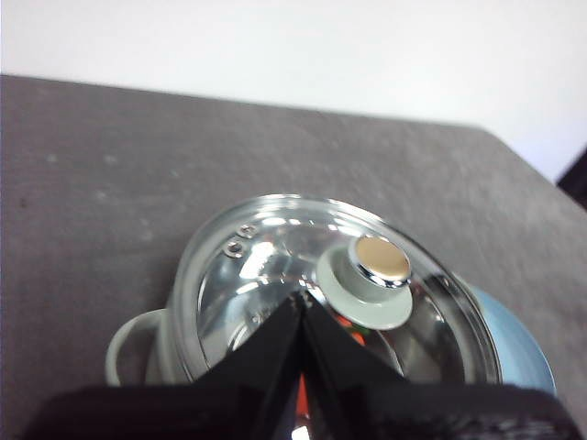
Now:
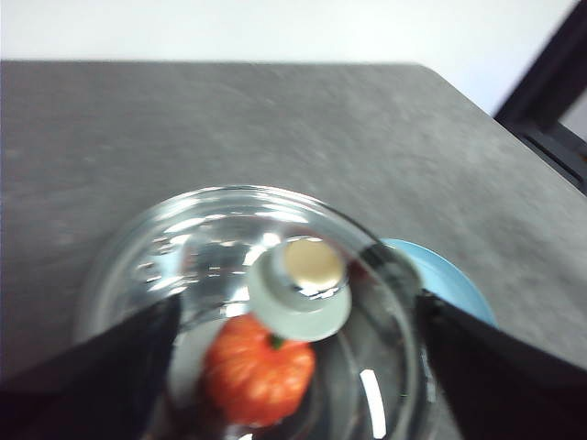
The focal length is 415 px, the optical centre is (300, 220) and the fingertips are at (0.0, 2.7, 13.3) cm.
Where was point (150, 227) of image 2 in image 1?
[237, 220]
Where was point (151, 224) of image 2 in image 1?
[238, 217]
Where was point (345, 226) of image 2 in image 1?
[410, 250]
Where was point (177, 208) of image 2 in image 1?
[261, 207]
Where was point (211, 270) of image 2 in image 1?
[280, 274]
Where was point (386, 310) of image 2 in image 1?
[443, 334]
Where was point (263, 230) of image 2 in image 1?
[329, 245]
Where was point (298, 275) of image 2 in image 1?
[369, 265]
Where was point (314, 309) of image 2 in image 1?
[378, 301]
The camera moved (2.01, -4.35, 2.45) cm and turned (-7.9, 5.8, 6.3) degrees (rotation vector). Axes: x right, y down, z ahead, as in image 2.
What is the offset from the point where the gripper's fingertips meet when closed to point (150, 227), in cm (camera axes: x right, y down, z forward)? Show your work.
In image 1: (237, 220)
Lens distortion: small
Without the rotation = (237, 220) rotated by (7.9, -5.8, -6.3) degrees = (190, 171)
Parallax in y = 171 - 227 = -56 px
Pixels from centre = 171 - 220 = -49 px
Depth = (focal length * move down - pixels from centre * move ahead) / parallax = (415 * (-4.35) - (-49) * 2.45) / (-56) = (-1805.25 - (-120.05)) / (-56) = -1685.2 / (-56) = 30.1 cm
Right of the camera = (x - centre x) * depth / focal length = (150 - 300) * 30.1 / 415 = -10.9 cm
Down from the camera = (y - centre y) * depth / focal length = (227 - 220) * 30.1 / 415 = 0.5 cm
From the fingertips = (right, down, depth) - fingertips = (-10.9, 0.5, 30.1) - (0.0, 2.7, 13.3) = (-10.9, -2.2, 16.8) cm
Between the fingers? no
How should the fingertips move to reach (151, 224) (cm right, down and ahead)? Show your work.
In image 1: (238, 217)
Lens distortion: small
Without the rotation = (238, 217) rotated by (7.9, -5.8, -6.3) degrees = (190, 168)
Parallax in y = 168 - 224 = -56 px
Pixels from centre = 168 - 220 = -52 px
Depth = (focal length * move down - pixels from centre * move ahead) / parallax = (415 * (-4.35) - (-52) * 2.45) / (-56) = (-1805.25 - (-127.4)) / (-56) = -1677.85 / (-56) = 30.0 cm
Right of the camera = (x - centre x) * depth / focal length = (151 - 300) * 30.0 / 415 = -10.8 cm
Down from the camera = (y - centre y) * depth / focal length = (224 - 220) * 30.0 / 415 = 0.3 cm
From the fingertips = (right, down, depth) - fingertips = (-10.8, 0.3, 30.0) - (0.0, 2.7, 13.3) = (-10.8, -2.4, 16.7) cm
Between the fingers? no
